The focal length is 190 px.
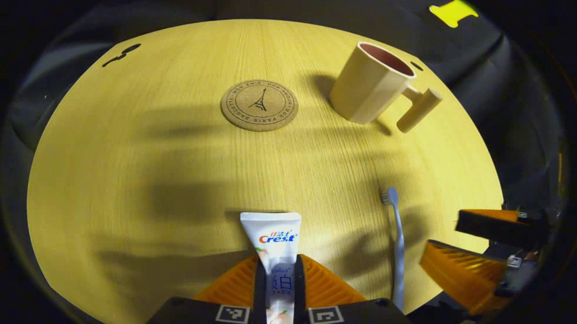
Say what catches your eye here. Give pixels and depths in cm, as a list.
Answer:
- pale toothbrush (398,259): 15.4 cm
- round cork coaster (259,105): 20.8 cm
- white toothpaste tube (276,240): 12.0 cm
- beige cup (370,85): 17.2 cm
- yellow wooden table (170,154): 16.2 cm

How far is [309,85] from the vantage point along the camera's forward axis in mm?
248

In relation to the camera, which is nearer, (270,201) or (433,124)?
(270,201)

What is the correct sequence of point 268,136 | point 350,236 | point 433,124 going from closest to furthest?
point 350,236, point 268,136, point 433,124

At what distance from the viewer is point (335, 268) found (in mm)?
147

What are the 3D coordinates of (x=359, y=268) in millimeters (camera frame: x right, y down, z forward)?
(72, 118, 150)

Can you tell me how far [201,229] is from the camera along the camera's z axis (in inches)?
5.46

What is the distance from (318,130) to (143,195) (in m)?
0.200

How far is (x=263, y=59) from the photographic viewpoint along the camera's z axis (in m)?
0.259

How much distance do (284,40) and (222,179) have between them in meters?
0.335

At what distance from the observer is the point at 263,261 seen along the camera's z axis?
0.375 feet

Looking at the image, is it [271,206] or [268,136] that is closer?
[271,206]

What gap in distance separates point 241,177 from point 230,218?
0.043 metres

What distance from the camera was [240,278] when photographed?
0.096 m

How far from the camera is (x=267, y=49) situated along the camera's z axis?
27.7 cm

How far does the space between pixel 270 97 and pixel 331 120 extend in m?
0.080

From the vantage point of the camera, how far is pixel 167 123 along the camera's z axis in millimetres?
176

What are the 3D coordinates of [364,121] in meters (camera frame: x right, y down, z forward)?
(0.098, -0.060, 0.226)
